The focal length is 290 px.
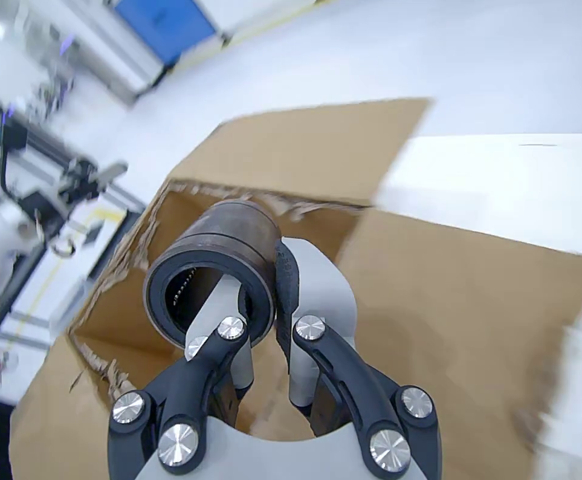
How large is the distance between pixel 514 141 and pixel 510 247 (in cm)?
26.6

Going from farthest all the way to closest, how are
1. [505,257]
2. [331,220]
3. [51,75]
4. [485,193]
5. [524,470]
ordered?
[51,75] > [485,193] > [331,220] > [505,257] > [524,470]

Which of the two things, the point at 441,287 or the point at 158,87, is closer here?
the point at 441,287

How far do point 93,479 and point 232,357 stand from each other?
221 millimetres

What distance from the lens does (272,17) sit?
309.8cm

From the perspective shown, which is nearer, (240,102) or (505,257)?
(505,257)

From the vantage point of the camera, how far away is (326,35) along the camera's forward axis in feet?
7.364

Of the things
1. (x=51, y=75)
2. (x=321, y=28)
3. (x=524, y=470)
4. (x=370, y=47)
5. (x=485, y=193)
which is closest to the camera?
(x=524, y=470)

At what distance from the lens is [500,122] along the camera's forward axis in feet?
3.616

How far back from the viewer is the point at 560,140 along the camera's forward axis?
0.987 ft

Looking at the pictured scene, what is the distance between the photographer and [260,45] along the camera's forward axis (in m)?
2.904

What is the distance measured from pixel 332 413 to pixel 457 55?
1818 mm

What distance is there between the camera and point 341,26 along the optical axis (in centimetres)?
218.9

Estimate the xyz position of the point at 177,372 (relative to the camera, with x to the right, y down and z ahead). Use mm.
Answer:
(-30, 35, 74)

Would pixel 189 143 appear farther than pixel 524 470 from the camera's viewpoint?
Yes

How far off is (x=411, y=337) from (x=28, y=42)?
5737 mm

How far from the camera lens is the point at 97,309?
34.7cm

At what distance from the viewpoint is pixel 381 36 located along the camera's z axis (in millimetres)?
1837

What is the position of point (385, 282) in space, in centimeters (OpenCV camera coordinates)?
(5.3, 2.5, 16.7)

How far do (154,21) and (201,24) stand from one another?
0.755m

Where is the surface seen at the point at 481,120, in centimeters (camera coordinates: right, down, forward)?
(76.5, -48.4, 115.2)

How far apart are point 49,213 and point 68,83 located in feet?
17.084

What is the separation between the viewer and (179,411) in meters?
0.063
